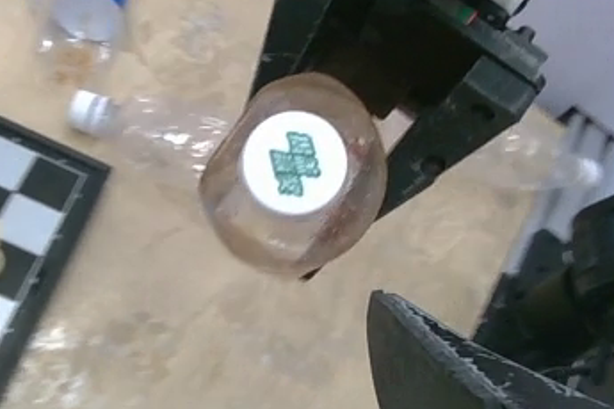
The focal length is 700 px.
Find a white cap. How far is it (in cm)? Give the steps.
Location: (296, 159)
Opposite edges: (241, 162), (347, 162)
Size in pixels = 347 - 241 = 106 px
Physical size: about 2.9 cm
Distance = focal length * physical size / size in pixels = 700 * 2.9 / 106 = 19.2 cm
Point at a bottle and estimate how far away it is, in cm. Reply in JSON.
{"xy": [82, 31], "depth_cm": 53.2}
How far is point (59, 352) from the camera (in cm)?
43.5
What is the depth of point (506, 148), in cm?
61.8
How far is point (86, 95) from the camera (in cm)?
51.2
